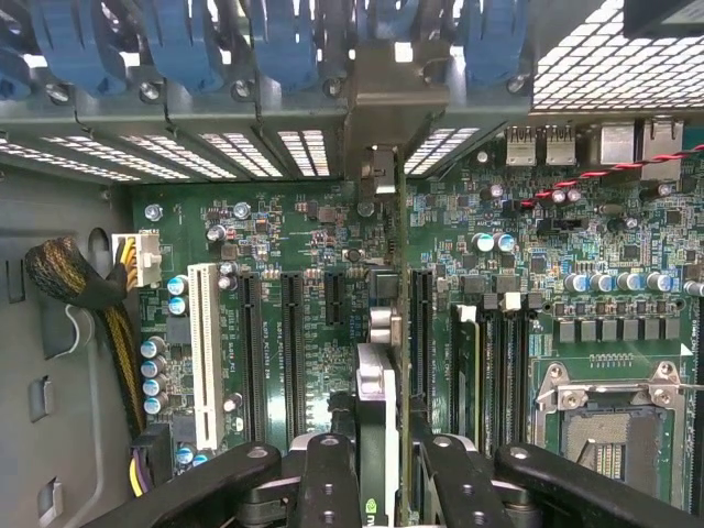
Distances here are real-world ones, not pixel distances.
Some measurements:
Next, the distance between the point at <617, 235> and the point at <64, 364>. Roughly 24.9 centimeters.
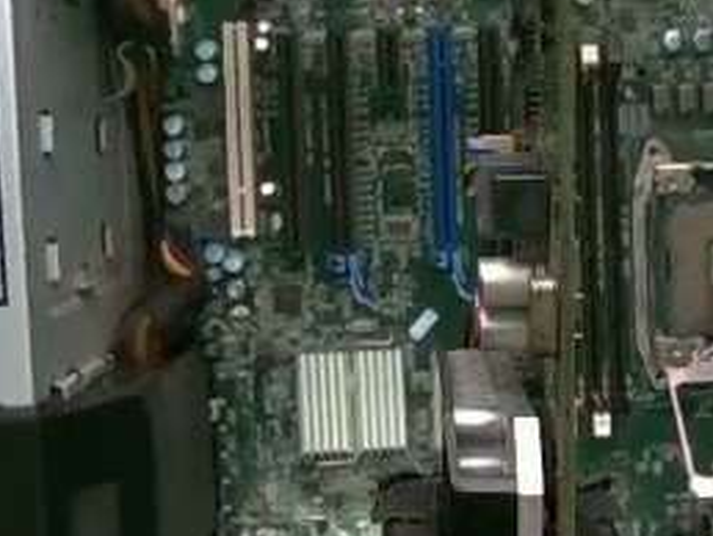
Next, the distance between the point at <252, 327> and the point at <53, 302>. Roughly 13.1 centimeters.
